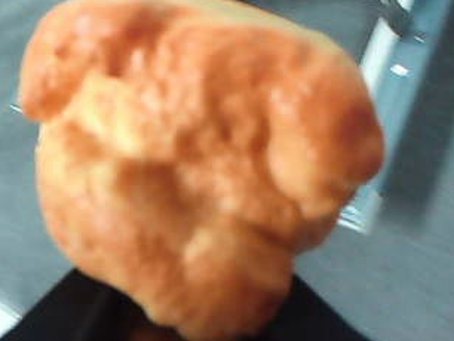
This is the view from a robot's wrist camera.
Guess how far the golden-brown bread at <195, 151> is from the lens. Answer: 0.081 meters.
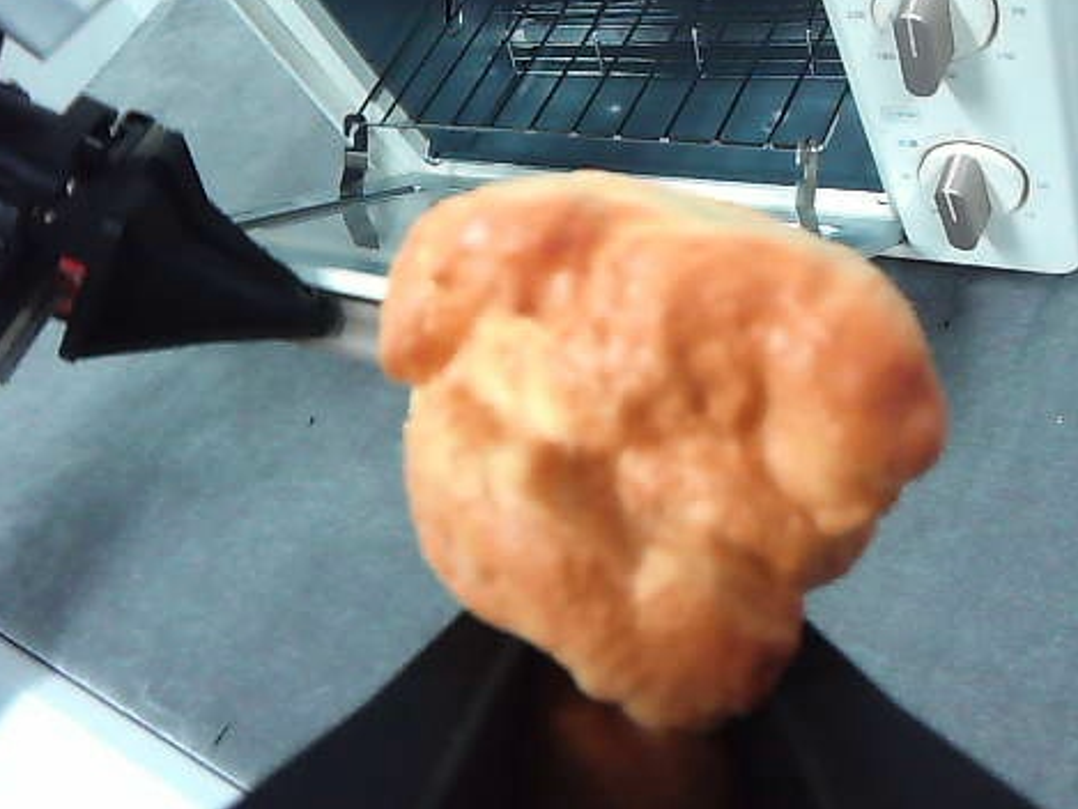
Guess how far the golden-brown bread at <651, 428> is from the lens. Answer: 0.081 meters.
